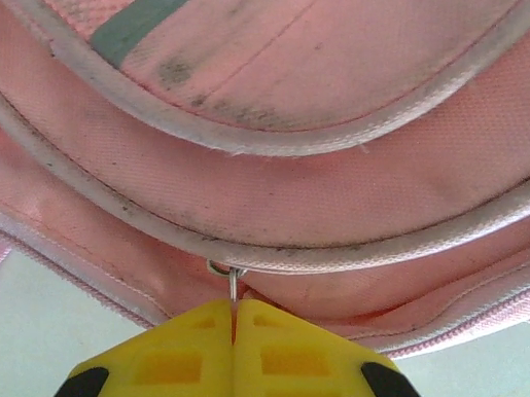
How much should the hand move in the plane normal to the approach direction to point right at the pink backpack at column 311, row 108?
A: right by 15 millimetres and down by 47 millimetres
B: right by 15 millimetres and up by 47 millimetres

B: right by 15 millimetres and up by 47 millimetres

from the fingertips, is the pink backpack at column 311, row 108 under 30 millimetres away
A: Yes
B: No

B: No

